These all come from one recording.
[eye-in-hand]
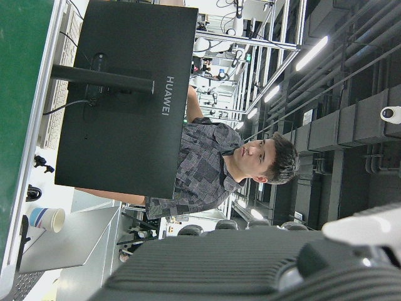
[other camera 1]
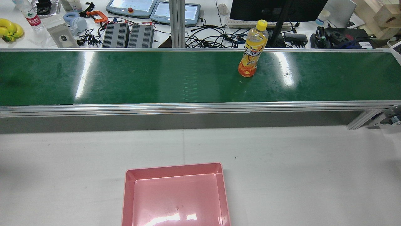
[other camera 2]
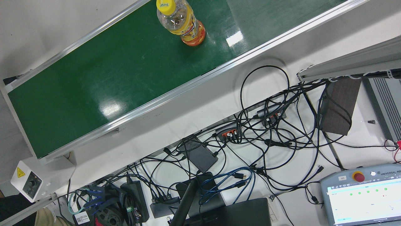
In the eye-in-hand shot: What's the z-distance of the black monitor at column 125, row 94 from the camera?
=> ~793mm
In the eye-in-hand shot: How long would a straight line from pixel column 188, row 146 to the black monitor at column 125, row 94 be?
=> ~411mm
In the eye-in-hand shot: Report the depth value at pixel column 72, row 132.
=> ~791mm
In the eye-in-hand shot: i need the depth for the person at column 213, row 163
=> ~1150mm
